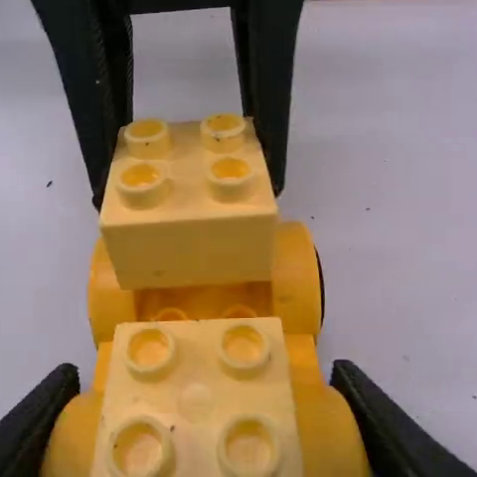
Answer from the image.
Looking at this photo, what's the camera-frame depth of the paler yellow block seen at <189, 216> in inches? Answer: ~2.9 inches.
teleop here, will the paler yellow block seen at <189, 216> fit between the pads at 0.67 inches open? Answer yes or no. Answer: No.
